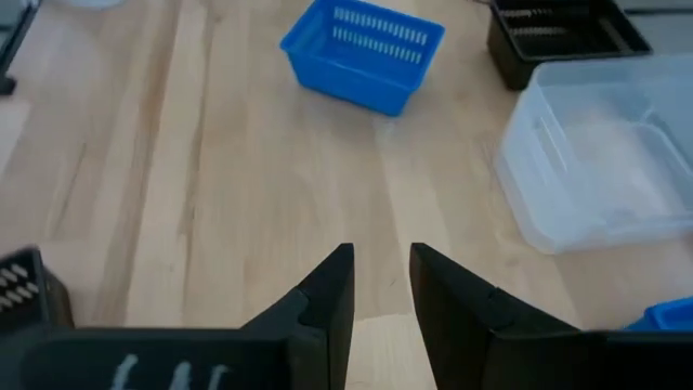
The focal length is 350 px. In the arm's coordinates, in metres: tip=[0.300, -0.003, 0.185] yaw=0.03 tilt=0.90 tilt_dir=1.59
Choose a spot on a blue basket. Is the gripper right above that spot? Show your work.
Blue basket: pixel (360, 48)
Going straight down, the gripper lands at: (356, 347)
Gap right in the picture ~ 0.007 m
Gap up in the picture ~ 0.346 m
Picture right, in the arm's axes = (cos(yaw), sin(yaw)) = (cos(0.03), sin(0.03)) = (1.000, 0.030)
Picture up, in the arm's axes = (-sin(yaw), cos(yaw)) = (-0.030, 1.000)
Move = gap right * picture right + gap up * picture up = 0.007 * (1.000, 0.030) + 0.346 * (-0.030, 1.000) = (-0.003, 0.346) m
Goal = tip + move = (0.300, -0.003) + (-0.003, 0.346) = (0.297, 0.343) m
Distance to move = sqrt((-0.003)**2 + 0.346**2) = 0.346 m
Lined up (within 0.02 m)? 0.346 >= 0.02, so no
